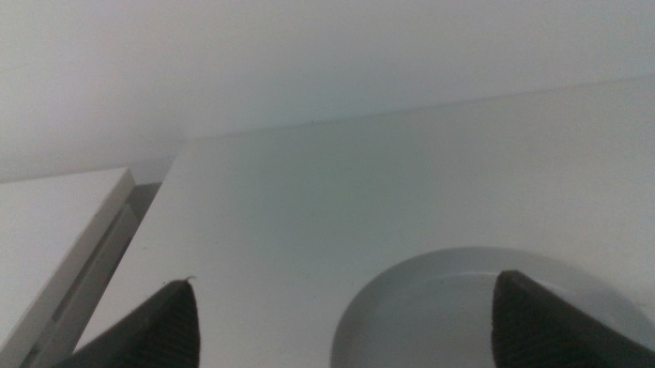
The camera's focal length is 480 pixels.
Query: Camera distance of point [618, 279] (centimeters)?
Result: I'd say 33.5cm.
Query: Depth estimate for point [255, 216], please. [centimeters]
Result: It's 47.3cm away.
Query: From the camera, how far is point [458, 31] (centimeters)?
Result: Point [458, 31] sits about 58.3cm away.
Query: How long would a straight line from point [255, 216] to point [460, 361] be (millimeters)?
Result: The distance is about 244mm.
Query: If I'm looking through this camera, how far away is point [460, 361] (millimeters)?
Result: Point [460, 361] sits about 298mm away.
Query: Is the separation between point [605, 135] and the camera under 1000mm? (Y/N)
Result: Y
